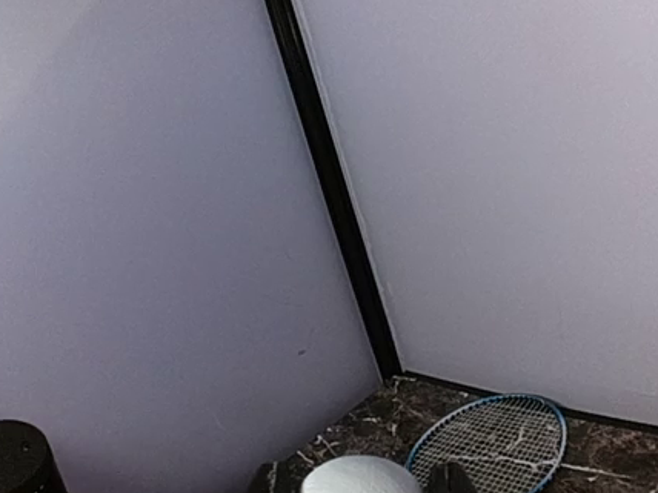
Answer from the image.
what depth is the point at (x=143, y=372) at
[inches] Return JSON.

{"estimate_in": 26.6}

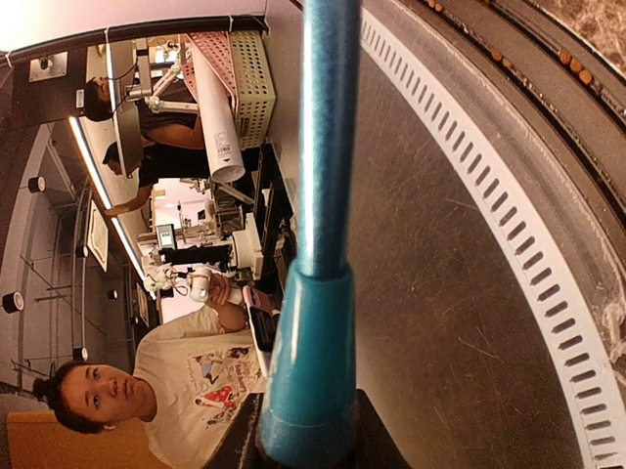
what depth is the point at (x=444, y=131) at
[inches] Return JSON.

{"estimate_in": 8.9}

